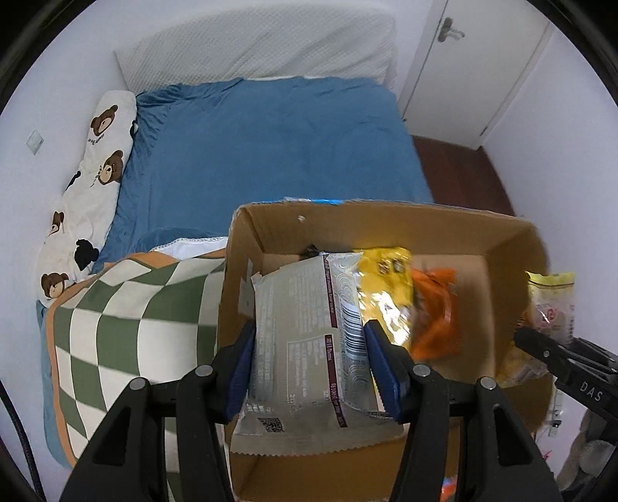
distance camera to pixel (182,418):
0.049 meters
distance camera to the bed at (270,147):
0.796 meters
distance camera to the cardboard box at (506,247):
0.239 meters
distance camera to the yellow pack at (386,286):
0.239 meters
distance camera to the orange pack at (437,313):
0.232 meters
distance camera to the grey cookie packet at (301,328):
0.104 meters
